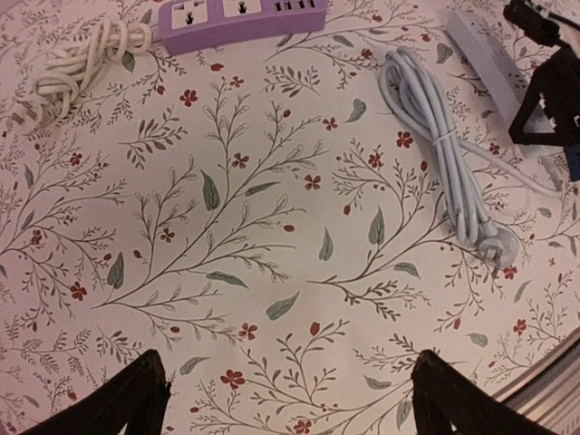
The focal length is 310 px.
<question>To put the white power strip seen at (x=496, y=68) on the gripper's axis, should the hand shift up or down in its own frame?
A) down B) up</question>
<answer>B</answer>
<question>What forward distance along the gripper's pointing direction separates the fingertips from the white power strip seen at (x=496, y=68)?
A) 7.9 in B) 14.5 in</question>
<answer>A</answer>
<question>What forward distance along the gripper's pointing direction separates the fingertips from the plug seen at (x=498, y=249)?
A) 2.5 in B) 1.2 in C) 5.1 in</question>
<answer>C</answer>
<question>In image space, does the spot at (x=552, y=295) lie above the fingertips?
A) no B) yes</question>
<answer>B</answer>
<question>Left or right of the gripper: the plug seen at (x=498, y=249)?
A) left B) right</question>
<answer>B</answer>
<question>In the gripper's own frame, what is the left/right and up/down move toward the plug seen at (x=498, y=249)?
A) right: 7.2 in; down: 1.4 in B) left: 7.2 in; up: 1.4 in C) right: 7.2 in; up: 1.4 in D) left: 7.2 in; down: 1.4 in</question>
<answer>A</answer>
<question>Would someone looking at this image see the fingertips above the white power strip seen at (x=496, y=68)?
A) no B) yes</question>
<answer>A</answer>
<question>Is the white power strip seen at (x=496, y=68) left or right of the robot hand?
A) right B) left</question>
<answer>A</answer>
